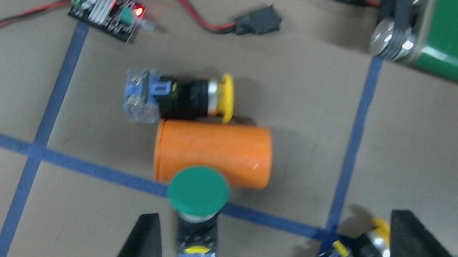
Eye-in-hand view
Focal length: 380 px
the orange cylinder at <236, 149> lateral side relative to the gripper - Left.
jaw tips to the orange cylinder at <236, 149> forward along the gripper's pointing direction - 8.8 centimeters.
in-hand camera vertical offset from the gripper's centerline to the orange cylinder at <236, 149> - Up by 0.6 centimeters.
